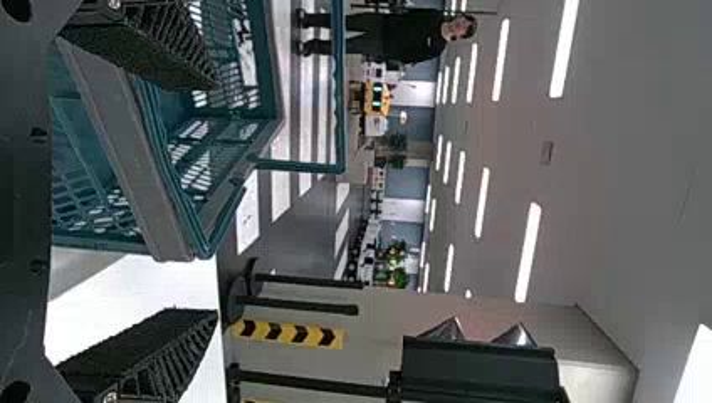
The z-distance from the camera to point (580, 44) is 334.6cm.
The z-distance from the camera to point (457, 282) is 769.6cm.
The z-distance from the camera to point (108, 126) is 24.0cm.
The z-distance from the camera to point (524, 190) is 444.4cm.
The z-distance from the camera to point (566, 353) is 241.4cm.
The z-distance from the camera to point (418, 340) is 175.2cm.
